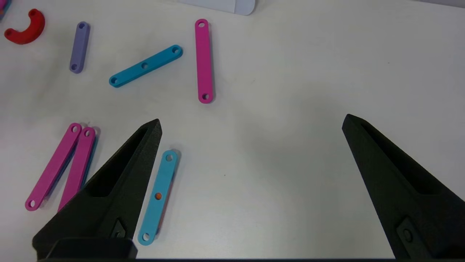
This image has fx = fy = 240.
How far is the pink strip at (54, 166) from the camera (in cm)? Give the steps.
Real size ≈ 13.0 cm
Edge pixels: (29, 210), (79, 124)
Apparent size = √((79 - 29)² + (210 - 124)²) = 99 px
Depth = focal length × real size / apparent size = 240 × 13.0 / 99 = 31.5 cm
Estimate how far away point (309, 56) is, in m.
0.33
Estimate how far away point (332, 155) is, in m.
0.30
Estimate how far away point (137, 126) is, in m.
0.34
